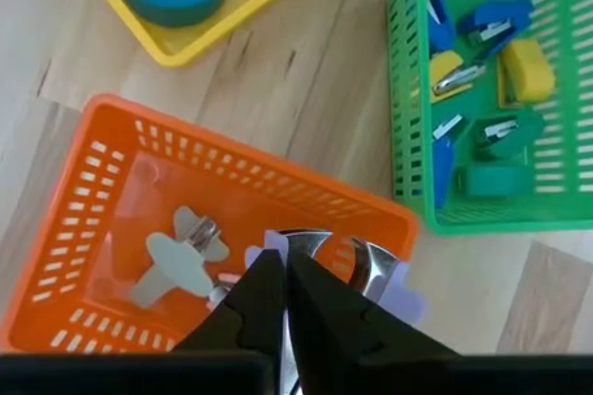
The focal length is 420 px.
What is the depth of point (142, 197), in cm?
22.7
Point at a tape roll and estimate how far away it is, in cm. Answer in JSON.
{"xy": [176, 5], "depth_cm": 20.5}
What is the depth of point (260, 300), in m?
0.076
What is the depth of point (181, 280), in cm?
19.1
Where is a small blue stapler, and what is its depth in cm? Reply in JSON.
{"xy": [498, 21], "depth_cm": 23.8}
